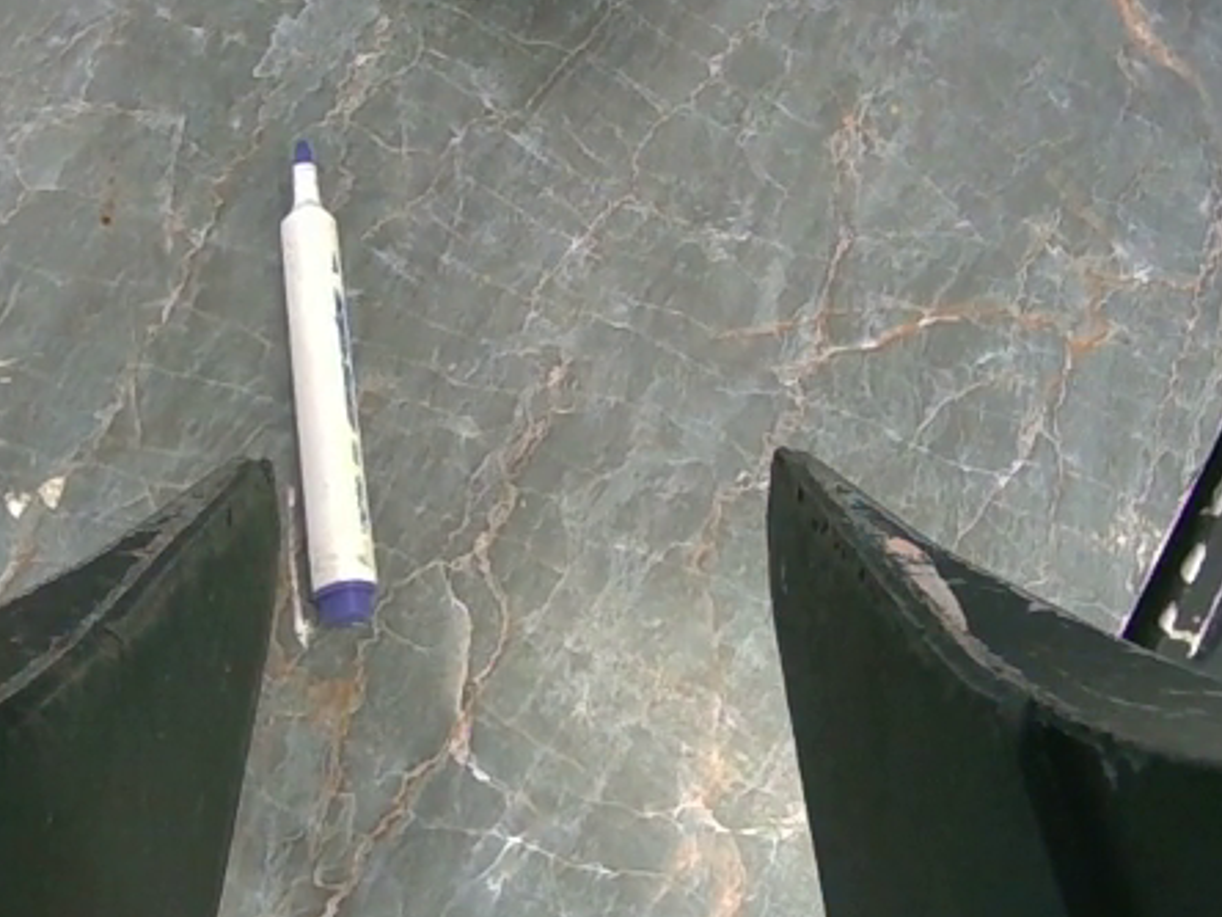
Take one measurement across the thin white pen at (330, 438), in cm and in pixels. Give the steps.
Actual size ≈ 11.3 cm
Endpoints: (306, 141), (346, 627)
Size in pixels = √((346 - 306)² + (627 - 141)²) = 488 px
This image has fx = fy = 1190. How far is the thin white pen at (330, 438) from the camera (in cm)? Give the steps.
Depth = focal length × actual size / size in pixels = 1190 × 11.3 / 488 = 27.6 cm
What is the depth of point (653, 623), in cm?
26.0
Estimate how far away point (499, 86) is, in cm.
30.5
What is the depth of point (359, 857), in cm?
23.2
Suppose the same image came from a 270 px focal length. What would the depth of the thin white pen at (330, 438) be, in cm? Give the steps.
Depth = focal length × actual size / size in pixels = 270 × 11.3 / 488 = 6.3 cm
